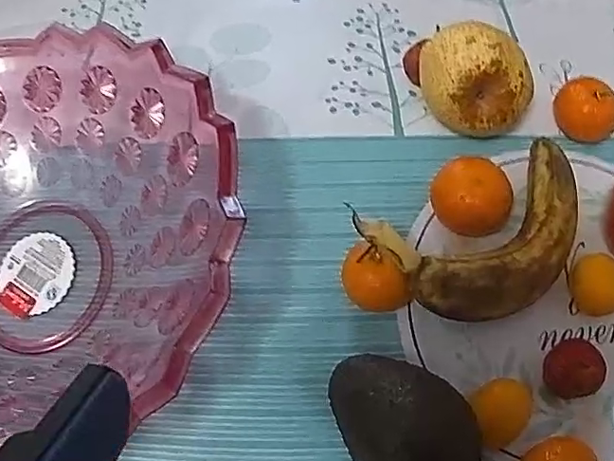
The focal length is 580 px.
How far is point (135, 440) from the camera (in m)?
0.27
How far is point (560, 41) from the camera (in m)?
0.42
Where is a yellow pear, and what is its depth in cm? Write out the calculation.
Location: (479, 79)
Endpoints: (447, 24), (501, 132)
Span in pixels = √((501 - 447)² + (132 - 24)²) = 121 px
True span ≈ 7.2 cm
Distance = focal length × true span / span in pixels = 580 × 7.2 / 121 = 34.5 cm
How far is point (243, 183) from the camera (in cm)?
34.6
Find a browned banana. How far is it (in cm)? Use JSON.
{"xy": [513, 252], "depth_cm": 29.4}
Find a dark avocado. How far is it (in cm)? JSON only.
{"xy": [404, 428], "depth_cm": 23.4}
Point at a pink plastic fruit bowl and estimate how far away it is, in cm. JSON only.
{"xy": [29, 248], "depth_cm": 31.3}
